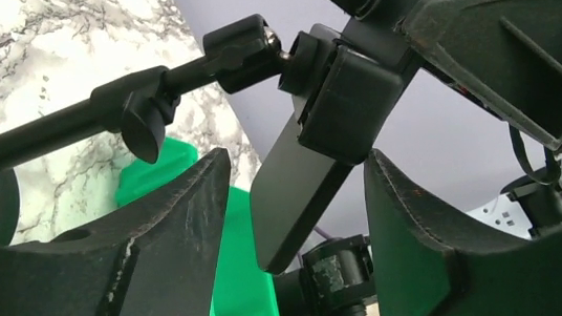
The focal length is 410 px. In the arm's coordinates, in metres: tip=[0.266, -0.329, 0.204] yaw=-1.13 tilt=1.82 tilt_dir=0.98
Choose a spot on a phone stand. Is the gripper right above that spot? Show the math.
Phone stand: pixel (337, 100)
Going straight down, the gripper lands at: (295, 157)
Gap right in the picture: about -0.015 m (measured parallel to the ground, though from here the point appears right of the landing spot)
Gap up in the picture: about -0.008 m (measured parallel to the ground, though from here the point appears above the landing spot)
Picture right, in the arm's axes = (cos(yaw), sin(yaw)) = (cos(-1.13), sin(-1.13)) = (0.427, -0.904)
Picture up, in the arm's axes = (-sin(yaw), cos(yaw)) = (0.904, 0.427)
Move = gap right * picture right + gap up * picture up = -0.015 * (0.427, -0.904) + (-0.008) * (0.904, 0.427) = (-0.014, 0.010) m
Goal = tip + move = (0.266, -0.329) + (-0.014, 0.010) = (0.252, -0.319) m
Length of the move = sqrt((-0.014)^2 + 0.010^2) = 0.017 m
Lined up (within 0.02 m)? 0.017 < 0.02, so yes
